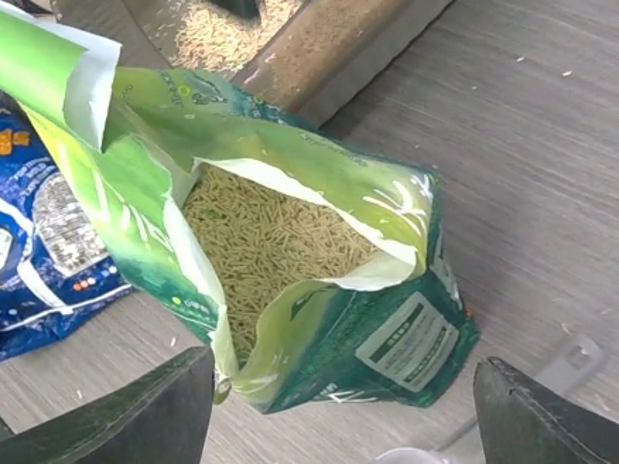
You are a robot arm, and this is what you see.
How much lateral travel brings the tool tip in line with the smoky litter box at pixel (317, 48)? Answer in meters. A rough figure will do. Return JSON. Count right as positive.
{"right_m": -0.02}
Give the lateral move that would center the gripper on the green bag at pixel (386, 333). Answer in meters. A rough figure will do. Return JSON. Positive means right.
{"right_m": 0.02}
how far ahead of the gripper tips is the smoky litter box at pixel (317, 48) along its axis
Answer in meters. A rough figure will do. Return JSON.
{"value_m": 0.26}
remaining fingertip advance to the green bag at pixel (386, 333)? Answer in meters. A rough figure will do. Return JSON.
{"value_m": 0.08}
